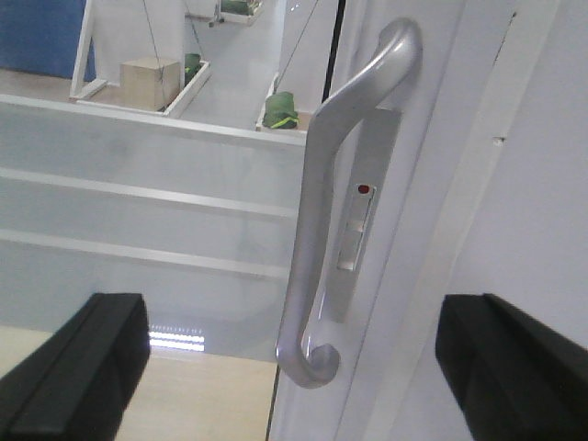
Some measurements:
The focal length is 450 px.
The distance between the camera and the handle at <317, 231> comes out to 342 mm.
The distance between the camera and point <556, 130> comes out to 342 mm.
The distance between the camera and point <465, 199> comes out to 380 mm.
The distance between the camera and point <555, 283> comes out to 403 mm.
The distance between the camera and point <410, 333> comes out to 459 mm.
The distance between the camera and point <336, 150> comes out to 304 mm.
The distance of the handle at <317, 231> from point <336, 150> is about 69 mm.
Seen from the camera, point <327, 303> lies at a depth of 431 mm.
